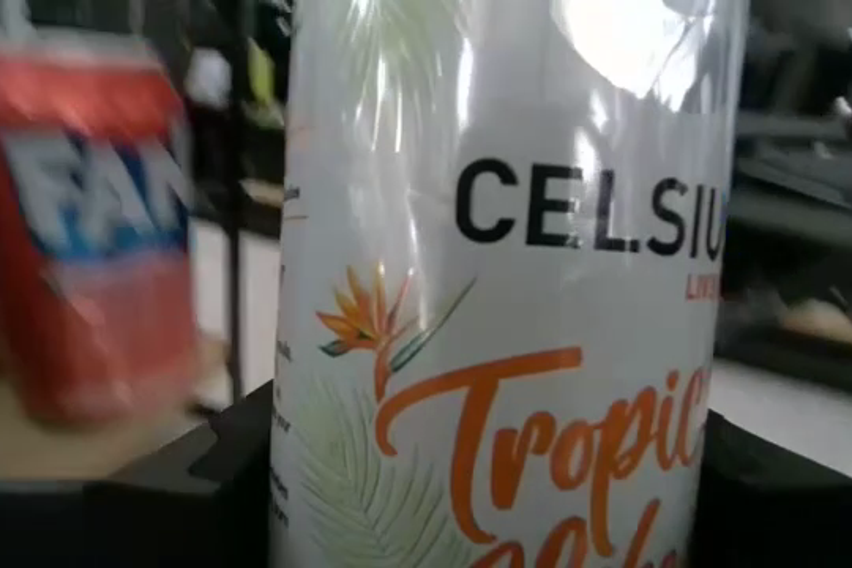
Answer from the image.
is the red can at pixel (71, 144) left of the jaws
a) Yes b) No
a
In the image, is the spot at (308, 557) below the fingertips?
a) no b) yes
b
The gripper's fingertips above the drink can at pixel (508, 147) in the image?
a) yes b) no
b
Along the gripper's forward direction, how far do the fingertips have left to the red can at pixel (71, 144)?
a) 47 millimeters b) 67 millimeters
a
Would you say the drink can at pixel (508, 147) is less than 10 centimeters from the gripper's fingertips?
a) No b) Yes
b
